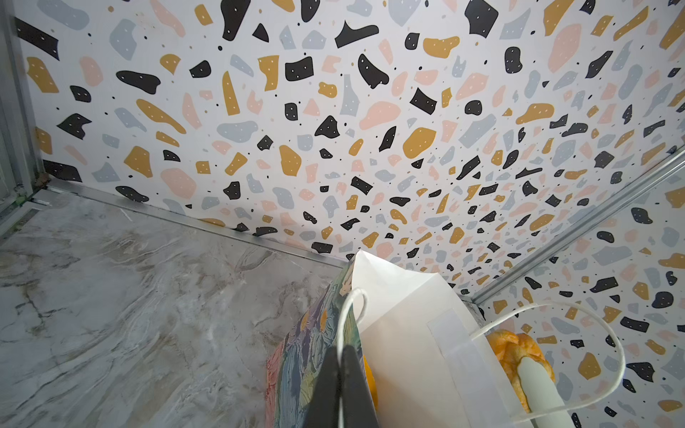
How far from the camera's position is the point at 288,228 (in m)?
0.564

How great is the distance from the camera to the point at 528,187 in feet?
1.963

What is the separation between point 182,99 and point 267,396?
16.80 inches

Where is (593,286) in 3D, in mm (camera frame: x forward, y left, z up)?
(678, -724, -163)

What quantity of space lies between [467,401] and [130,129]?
564 mm

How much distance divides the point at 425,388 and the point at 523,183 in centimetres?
54.9

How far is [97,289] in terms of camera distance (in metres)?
0.325

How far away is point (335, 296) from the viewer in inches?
8.69

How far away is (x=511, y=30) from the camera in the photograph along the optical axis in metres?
0.375

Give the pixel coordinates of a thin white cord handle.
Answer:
[343,321]

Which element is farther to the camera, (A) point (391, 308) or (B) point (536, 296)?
(B) point (536, 296)

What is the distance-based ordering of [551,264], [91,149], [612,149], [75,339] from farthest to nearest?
[551,264] → [612,149] → [91,149] → [75,339]

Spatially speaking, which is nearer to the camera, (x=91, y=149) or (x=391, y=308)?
(x=391, y=308)

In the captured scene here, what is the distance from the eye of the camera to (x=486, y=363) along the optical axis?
0.237m

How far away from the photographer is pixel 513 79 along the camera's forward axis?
42.4 cm

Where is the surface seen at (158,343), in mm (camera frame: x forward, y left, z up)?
(321, 243, -148)

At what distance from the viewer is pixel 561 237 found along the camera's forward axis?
0.746m

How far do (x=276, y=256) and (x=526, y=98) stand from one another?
1.889 feet
